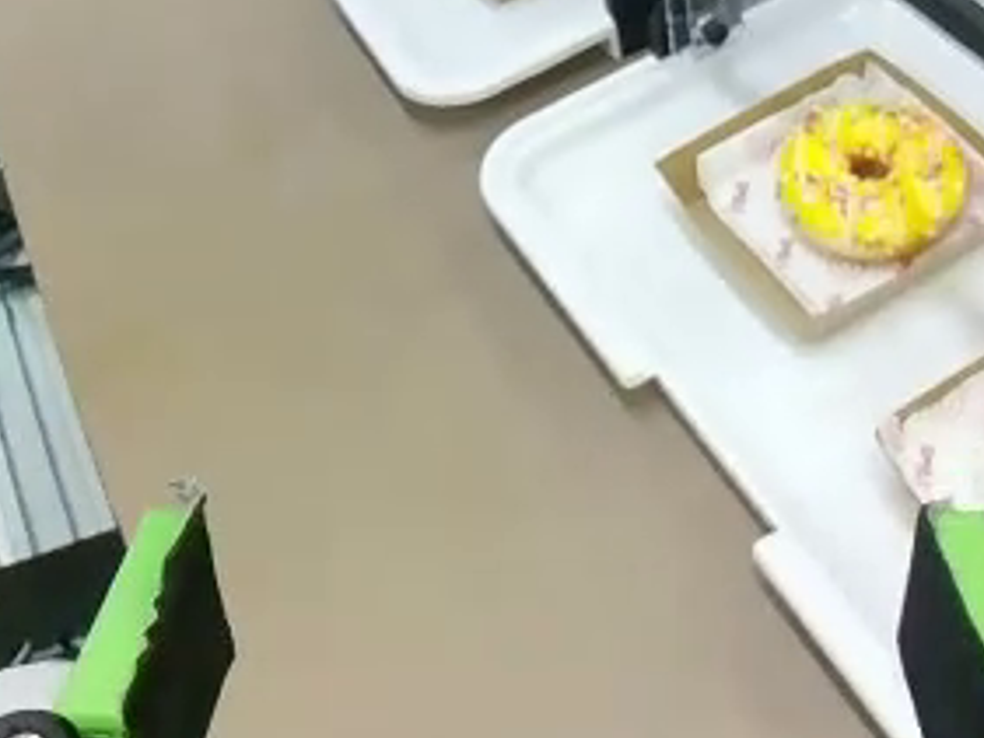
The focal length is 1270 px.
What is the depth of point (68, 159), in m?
0.783
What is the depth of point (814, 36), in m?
0.710
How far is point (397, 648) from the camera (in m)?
0.522
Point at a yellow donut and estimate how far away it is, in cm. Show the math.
Position in the image: (870, 176)
Endpoints: (779, 183), (964, 183)
Apparent span = 964 - 779 = 185 px
Real span ≈ 9.2 cm
Distance = focal length × real span / apparent span = 1270 × 9.2 / 185 = 63.2 cm
